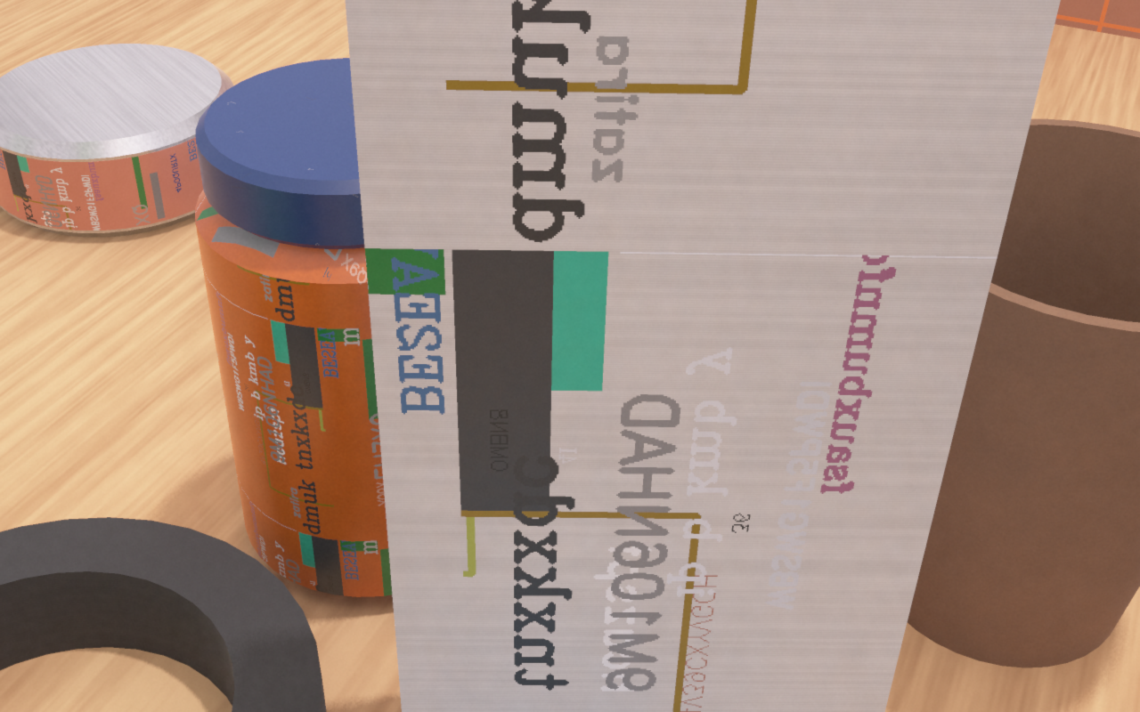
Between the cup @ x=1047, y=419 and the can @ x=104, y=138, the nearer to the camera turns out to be the cup.
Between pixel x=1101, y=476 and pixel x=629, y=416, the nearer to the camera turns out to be pixel x=629, y=416.
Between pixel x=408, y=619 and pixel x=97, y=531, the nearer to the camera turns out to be pixel x=408, y=619.
